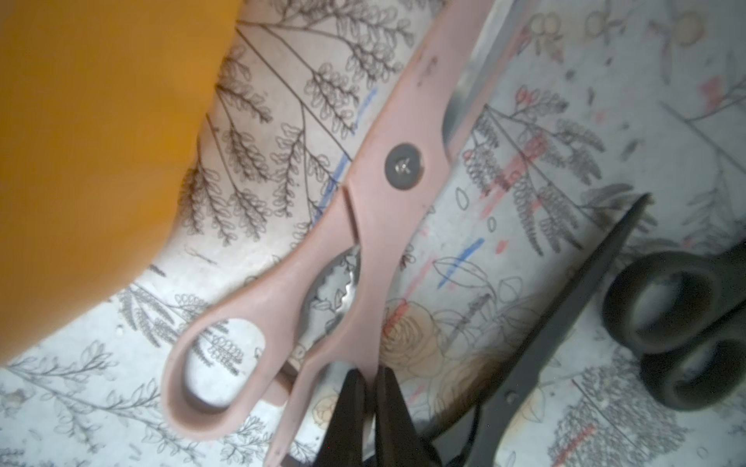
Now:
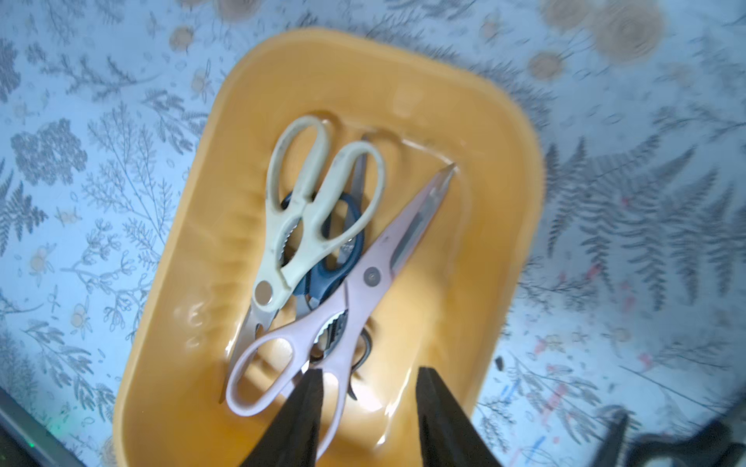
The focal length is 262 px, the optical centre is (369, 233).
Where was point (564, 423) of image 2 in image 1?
[523, 217]
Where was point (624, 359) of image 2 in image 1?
[673, 89]
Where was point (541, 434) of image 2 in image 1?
[477, 234]
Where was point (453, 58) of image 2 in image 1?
out of view
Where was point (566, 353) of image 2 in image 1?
[567, 64]
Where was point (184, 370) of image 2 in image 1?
out of view
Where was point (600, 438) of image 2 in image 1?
[580, 245]
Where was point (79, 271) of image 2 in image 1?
out of view
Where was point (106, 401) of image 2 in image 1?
out of view
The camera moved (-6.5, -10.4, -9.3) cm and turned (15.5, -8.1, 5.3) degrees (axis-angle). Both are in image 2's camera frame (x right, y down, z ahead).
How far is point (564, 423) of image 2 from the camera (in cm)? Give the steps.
Match in image 1: (523, 217)
Lens distortion: small, but non-square pixels can throw off triangulation
Estimated depth ≈ 17.1 cm
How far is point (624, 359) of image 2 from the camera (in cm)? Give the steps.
Match in image 1: (673, 89)
Lens distortion: small, but non-square pixels can throw off triangulation
Estimated depth ≈ 16.8 cm
